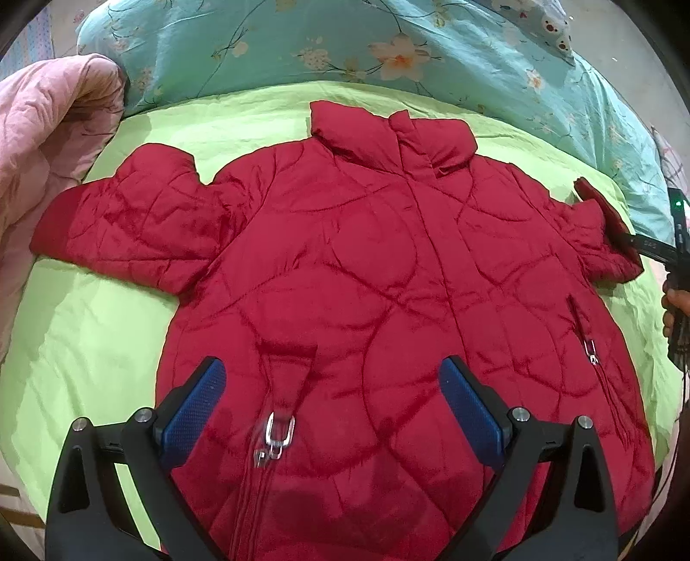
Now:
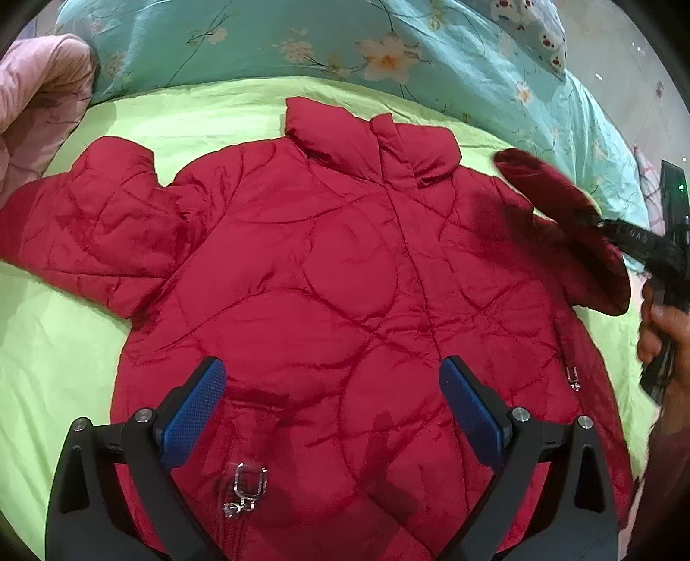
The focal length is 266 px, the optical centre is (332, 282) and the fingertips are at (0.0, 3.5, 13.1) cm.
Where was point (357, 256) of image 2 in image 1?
[380, 236]
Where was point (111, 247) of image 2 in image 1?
[162, 234]
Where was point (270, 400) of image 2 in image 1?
[303, 354]
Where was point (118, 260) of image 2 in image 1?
[168, 246]
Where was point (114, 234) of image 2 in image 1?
[165, 224]
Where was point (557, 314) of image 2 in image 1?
[573, 289]
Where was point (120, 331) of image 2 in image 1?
[167, 307]
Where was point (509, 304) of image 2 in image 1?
[525, 279]
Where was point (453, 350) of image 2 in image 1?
[468, 320]
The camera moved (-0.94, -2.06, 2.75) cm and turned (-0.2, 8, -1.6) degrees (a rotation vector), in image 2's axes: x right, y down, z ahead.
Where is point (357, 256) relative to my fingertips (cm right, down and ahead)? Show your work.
In image 1: (380, 236)
Lens distortion: small
Without the rotation = (380, 236) rotated by (0.2, -8, 1.6) degrees = (344, 237)
Disparity in y = 237 − 256 = -19 px
Pixels from centre = 237 − 282 = -45 px
Depth = (focal length × move down − pixels from centre × move ahead) ÷ disparity = (266 × (-2.06) − (-45) × 2.75) ÷ (-19) = (-547.96 − (-123.75)) ÷ (-19) = -424.21 ÷ (-19) = 22.3 cm
Right of the camera = (x − centre x) × depth ÷ focal length = (357 − 332) × 22.3 ÷ 266 = 2.1 cm
Down from the camera = (y − centre y) × depth ÷ focal length = (256 − 282) × 22.3 ÷ 266 = -2.2 cm
From the fingertips = (right, down, depth) − fingertips = (2.1, -2.2, 22.3) − (0.0, 3.5, 13.1) = (2.1, -5.7, 9.2) cm
If I closed now, would that point be between the fingertips? no
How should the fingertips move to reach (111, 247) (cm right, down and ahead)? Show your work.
In image 1: (162, 234)
Lens distortion: large, but it mostly cancels out here
Without the rotation = (162, 234) rotated by (0.2, -8, 1.6) degrees = (106, 222)
Disparity in y = 222 − 247 = -25 px
Pixels from centre = 222 − 282 = -60 px
Depth = (focal length × move down − pixels from centre × move ahead) ÷ disparity = (266 × (-2.06) − (-60) × 2.75) ÷ (-25) = (-547.96 − (-165)) ÷ (-25) = -382.96 ÷ (-25) = 15.3 cm
Right of the camera ≈ -17.2 cm
Down from the camera ≈ -2.8 cm
From the fingertips = (right, down, depth) − fingertips = (-17.2, -2.8, 15.3) − (0.0, 3.5, 13.1) = (-17.2, -6.3, 2.2) cm
If I closed now, would that point be between the fingertips? no
